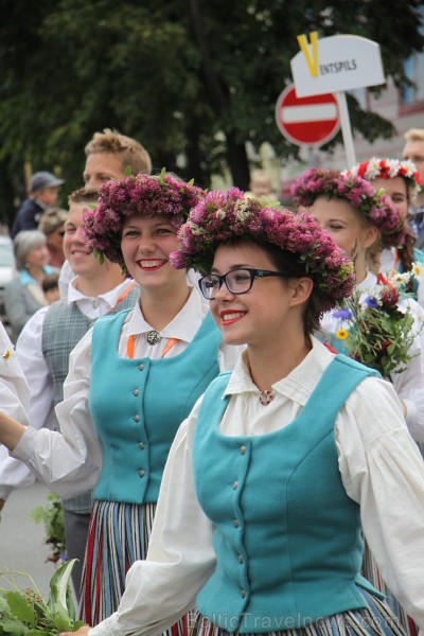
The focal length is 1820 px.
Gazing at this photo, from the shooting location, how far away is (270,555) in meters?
4.49

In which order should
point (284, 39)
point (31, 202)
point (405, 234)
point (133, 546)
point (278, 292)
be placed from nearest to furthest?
point (278, 292) → point (133, 546) → point (405, 234) → point (31, 202) → point (284, 39)

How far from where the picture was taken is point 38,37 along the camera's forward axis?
27469mm

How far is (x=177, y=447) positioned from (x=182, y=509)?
0.17 m

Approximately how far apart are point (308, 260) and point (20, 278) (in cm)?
1216

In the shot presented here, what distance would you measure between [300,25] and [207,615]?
836 inches

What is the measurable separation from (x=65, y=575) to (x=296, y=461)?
129cm

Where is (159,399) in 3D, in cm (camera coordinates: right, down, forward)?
(-18, 28, 617)

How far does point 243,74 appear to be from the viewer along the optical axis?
25.2 meters

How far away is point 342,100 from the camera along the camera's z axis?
37.2ft

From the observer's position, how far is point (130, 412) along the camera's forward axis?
620 centimetres

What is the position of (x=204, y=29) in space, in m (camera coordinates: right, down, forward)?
(-0.11, -4.05, 25.49)

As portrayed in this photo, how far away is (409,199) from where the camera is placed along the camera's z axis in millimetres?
9158

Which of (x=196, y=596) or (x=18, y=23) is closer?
(x=196, y=596)

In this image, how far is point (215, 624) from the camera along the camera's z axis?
4628 millimetres

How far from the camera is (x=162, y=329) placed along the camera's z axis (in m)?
6.46

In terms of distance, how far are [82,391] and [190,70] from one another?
19.1 metres

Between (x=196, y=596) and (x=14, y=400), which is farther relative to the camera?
(x=14, y=400)

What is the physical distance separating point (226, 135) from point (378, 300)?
19.0 metres

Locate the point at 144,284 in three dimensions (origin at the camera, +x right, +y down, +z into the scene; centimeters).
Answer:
(-24, -12, 642)

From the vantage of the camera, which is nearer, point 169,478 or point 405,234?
point 169,478

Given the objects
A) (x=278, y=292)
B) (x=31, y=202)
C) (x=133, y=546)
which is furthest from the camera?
(x=31, y=202)

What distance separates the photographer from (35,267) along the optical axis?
17042mm
